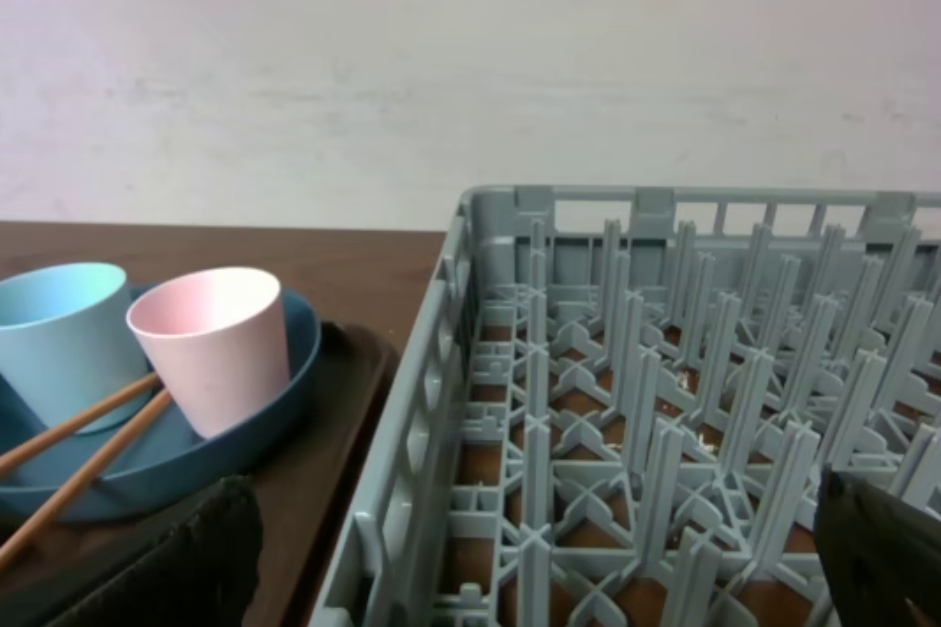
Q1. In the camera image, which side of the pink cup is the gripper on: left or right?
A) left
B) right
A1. B

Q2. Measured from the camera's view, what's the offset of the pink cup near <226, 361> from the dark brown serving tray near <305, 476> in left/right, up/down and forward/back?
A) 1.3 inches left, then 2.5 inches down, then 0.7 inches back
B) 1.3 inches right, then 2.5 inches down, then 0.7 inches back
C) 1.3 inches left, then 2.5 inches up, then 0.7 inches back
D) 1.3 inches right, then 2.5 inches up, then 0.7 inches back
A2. C

